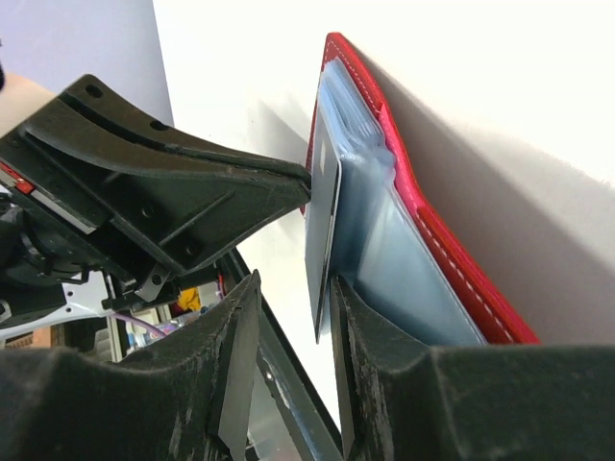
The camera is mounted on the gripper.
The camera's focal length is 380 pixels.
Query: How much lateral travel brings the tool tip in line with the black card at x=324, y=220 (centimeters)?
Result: right: 1 centimeter
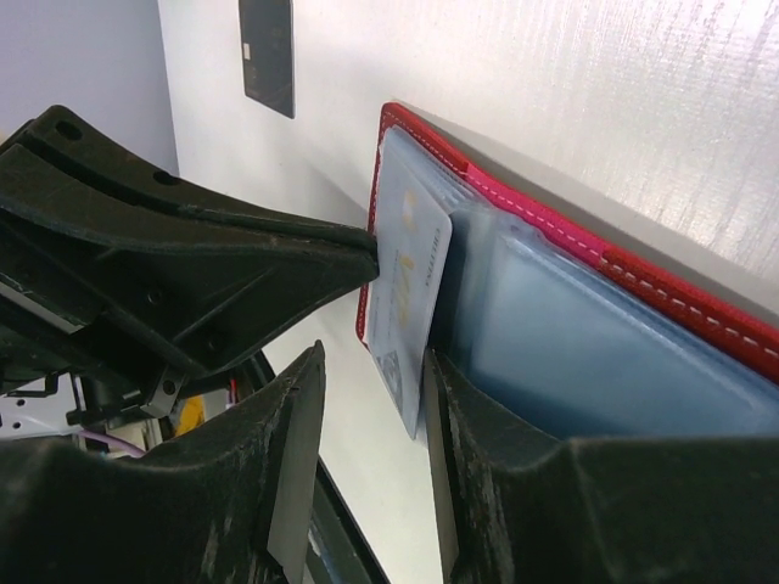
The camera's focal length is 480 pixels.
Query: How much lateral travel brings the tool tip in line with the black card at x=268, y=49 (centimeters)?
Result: left: 6 centimeters
